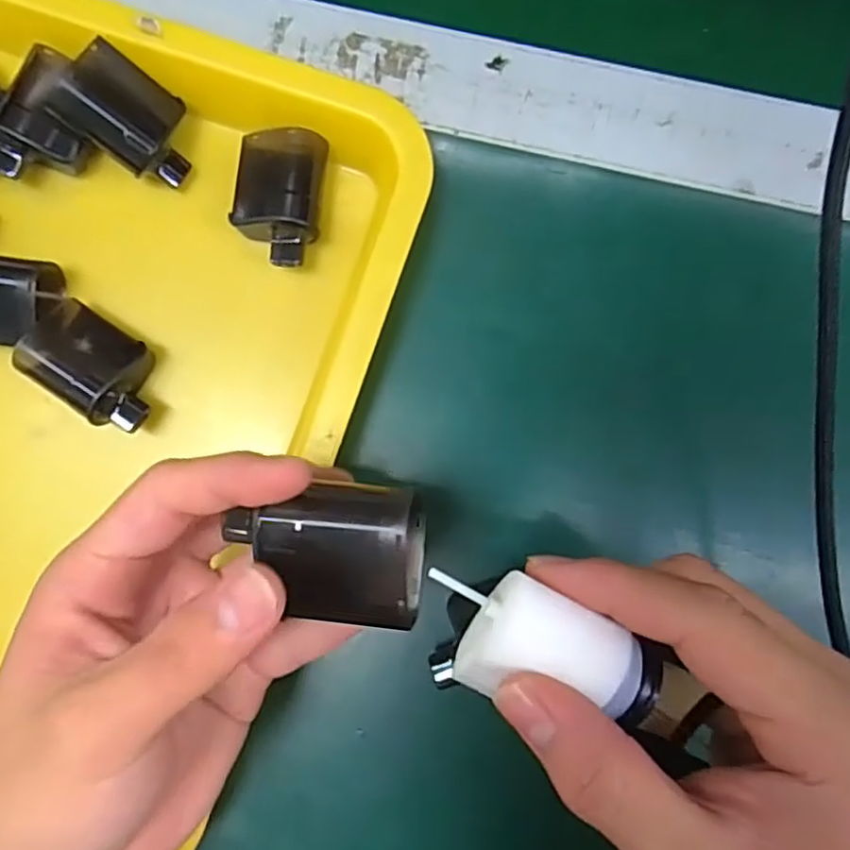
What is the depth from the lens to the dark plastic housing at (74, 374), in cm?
27.7
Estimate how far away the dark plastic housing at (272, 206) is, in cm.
28.5
